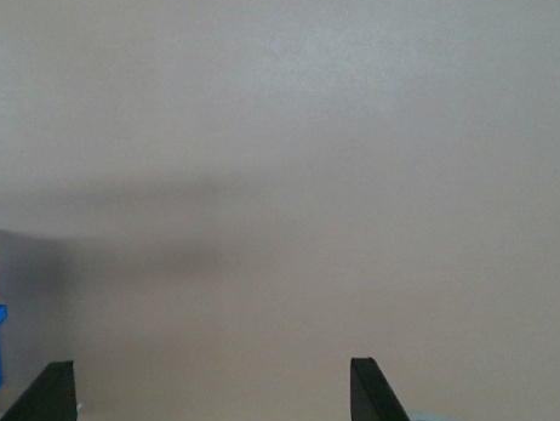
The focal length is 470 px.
[request] the depth at the spot at pixel x=478, y=212?
[reply] 63.1 cm
[request] Estimate the distance that separates the spot at pixel x=38, y=191 and the spot at pixel x=21, y=379.
[reply] 28.6 cm
[request] From the camera, how far is the spot at pixel x=409, y=403?
[reply] 68.8 cm
[request] How far is the spot at pixel x=314, y=363 from me, looking through this camera?
[reply] 67.1 cm
[request] Find out if the spot at pixel x=21, y=379 is farther than 49 cm from the camera
True or false?
[reply] true
[request] How far back from the lens is the spot at pixel x=289, y=66?
[reply] 58.2 cm
[request] Camera-to-spot at pixel x=138, y=257 range?
[reply] 63.0 cm
[request] Between the spot at pixel x=138, y=257 and the spot at pixel x=314, y=363, what's the distance?
[reply] 28.6 cm
